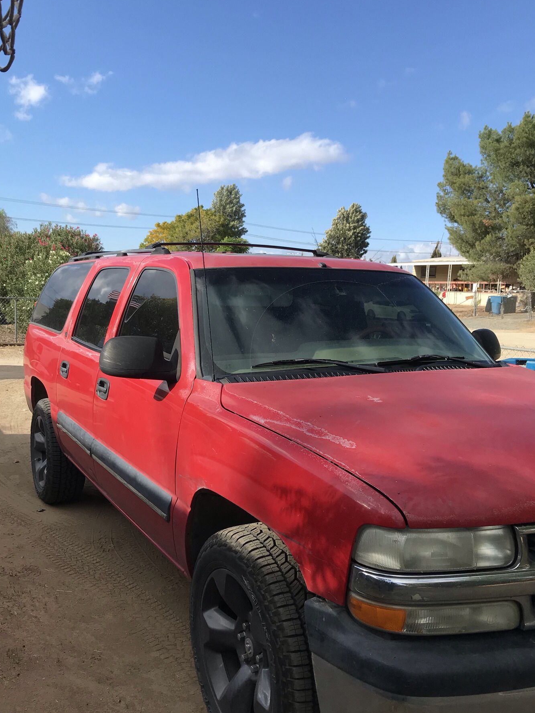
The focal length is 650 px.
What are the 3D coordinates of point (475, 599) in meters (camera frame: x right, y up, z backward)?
(0.56, -0.65, -1.76)

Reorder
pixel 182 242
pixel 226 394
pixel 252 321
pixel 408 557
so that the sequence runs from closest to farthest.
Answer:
1. pixel 408 557
2. pixel 226 394
3. pixel 252 321
4. pixel 182 242

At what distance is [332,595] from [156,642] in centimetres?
171

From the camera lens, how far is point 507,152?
38.3 meters

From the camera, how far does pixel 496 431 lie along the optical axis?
7.06 ft

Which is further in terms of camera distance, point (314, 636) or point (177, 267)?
point (177, 267)

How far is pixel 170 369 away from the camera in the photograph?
2.94 metres

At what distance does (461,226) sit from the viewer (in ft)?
140

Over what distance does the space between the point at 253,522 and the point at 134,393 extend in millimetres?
1192

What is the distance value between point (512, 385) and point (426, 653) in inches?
55.8

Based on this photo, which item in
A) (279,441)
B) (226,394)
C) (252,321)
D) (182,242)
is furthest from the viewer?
(182,242)

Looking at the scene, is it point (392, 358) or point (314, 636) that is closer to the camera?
point (314, 636)

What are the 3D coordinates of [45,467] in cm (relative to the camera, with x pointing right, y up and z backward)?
(-175, -88, -512)

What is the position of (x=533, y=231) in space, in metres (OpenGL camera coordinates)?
(15.25, 7.21, -37.73)

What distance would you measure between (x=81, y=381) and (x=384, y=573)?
2.87m

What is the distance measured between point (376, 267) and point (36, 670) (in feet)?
8.96

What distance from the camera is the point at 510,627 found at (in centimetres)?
180

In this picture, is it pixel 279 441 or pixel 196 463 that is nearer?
pixel 279 441

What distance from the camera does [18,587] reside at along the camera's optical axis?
147 inches

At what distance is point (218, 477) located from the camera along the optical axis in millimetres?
2429

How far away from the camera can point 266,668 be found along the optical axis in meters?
2.18

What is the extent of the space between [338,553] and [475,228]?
4221 centimetres

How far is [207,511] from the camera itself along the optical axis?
2.69 m
